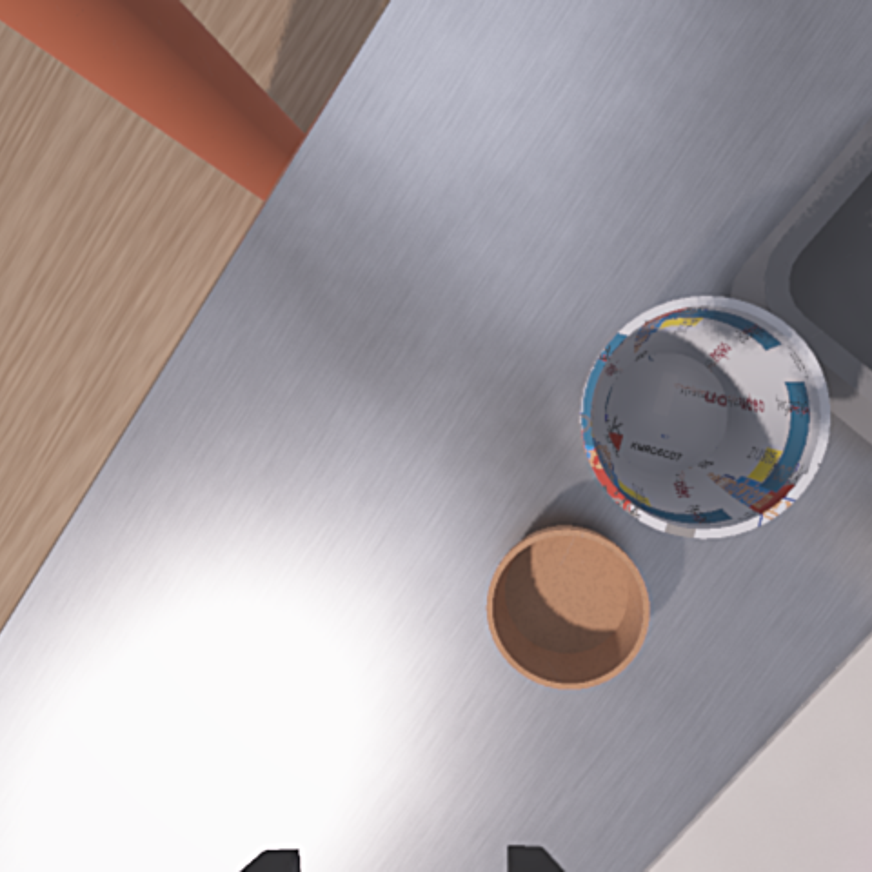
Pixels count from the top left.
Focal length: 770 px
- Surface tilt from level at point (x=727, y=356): 79°
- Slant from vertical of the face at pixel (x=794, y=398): 3°
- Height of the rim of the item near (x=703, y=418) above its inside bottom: 6.1 centimeters
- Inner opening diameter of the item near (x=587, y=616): 4.5 centimeters
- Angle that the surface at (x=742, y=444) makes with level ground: 78°
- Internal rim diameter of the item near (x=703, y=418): 5.3 centimeters
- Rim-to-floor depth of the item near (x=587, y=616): 2.0 centimeters
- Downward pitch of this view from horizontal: 81°
